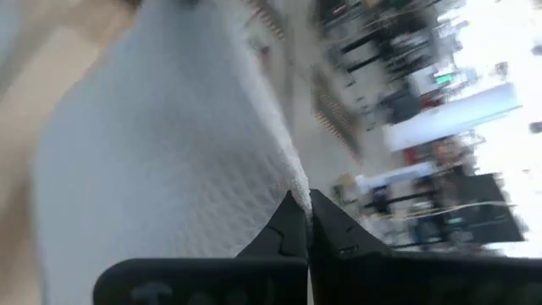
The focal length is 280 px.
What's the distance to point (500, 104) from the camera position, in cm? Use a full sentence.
Point (500, 104) lies at roughly 314.9 cm from the camera.
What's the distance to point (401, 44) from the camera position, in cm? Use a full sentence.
Point (401, 44) lies at roughly 371.1 cm from the camera.
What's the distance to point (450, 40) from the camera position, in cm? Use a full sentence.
Point (450, 40) lies at roughly 357.9 cm from the camera.
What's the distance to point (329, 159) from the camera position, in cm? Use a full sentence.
Point (329, 159) lies at roughly 310.5 cm from the camera.
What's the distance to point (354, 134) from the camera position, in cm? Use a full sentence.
Point (354, 134) lies at roughly 379.5 cm from the camera.
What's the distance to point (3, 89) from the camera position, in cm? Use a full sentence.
Point (3, 89) lies at roughly 24.2 cm from the camera.
